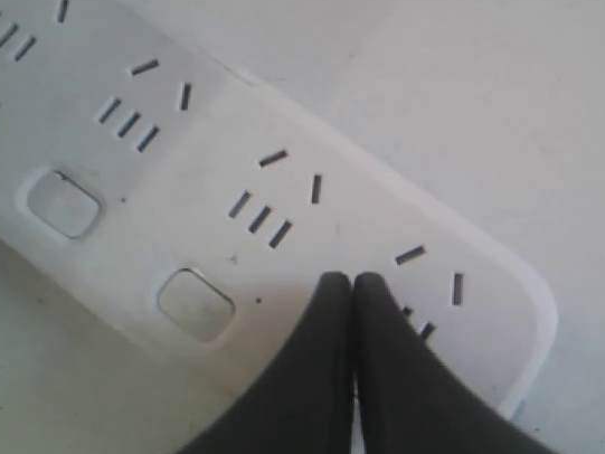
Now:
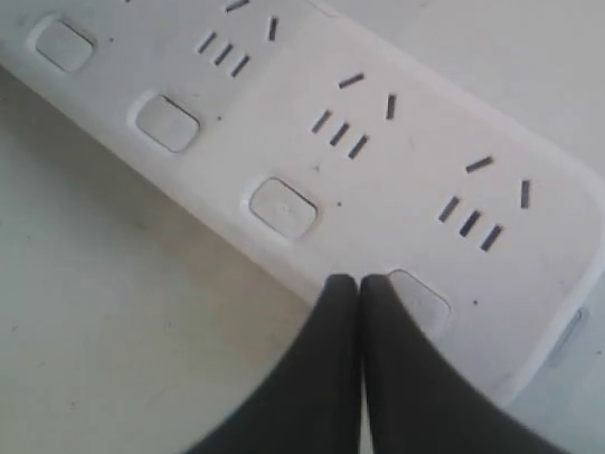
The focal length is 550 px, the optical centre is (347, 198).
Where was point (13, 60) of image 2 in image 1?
out of view
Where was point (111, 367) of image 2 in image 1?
[10, 439]
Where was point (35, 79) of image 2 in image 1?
out of view
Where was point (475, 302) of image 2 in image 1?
hidden
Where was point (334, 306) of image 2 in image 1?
on the gripper
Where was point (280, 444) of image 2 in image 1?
on the gripper
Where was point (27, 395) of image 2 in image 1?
out of view
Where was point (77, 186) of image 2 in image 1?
out of view
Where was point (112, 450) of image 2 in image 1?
out of view
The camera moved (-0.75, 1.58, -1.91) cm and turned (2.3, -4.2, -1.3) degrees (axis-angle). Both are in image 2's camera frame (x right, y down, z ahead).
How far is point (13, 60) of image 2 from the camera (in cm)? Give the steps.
Same point in image 1: out of view, so can't triangulate
Depth by eye ≈ 15.3 cm
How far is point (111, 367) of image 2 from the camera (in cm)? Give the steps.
Same point in image 1: (10, 439)
Lens distortion: small
Corrected for the turn = (10, 439) rotated by (-2.3, 4.2, 1.3) degrees = (52, 448)
Parallax in y = 448 − 367 = 81 px
Pixels from centre = 448 − 198 = 250 px
Depth = (focal length × move down − pixels from centre × move ahead) / parallax = (550 × 1.58 − 250 × (-1.91)) / 81 = (869 − (-477.5)) / 81 = 1346.5 / 81 = 16.6 cm
